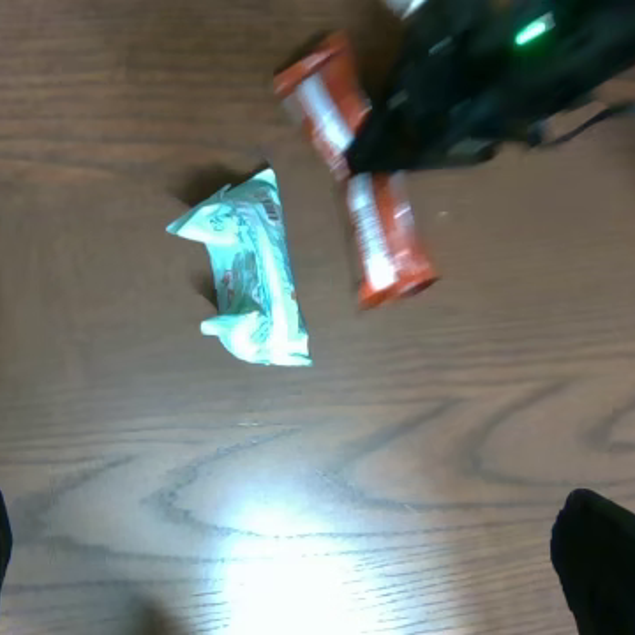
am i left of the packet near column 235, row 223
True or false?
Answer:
false
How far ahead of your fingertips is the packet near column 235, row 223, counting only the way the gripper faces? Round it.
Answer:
approximately 11 in
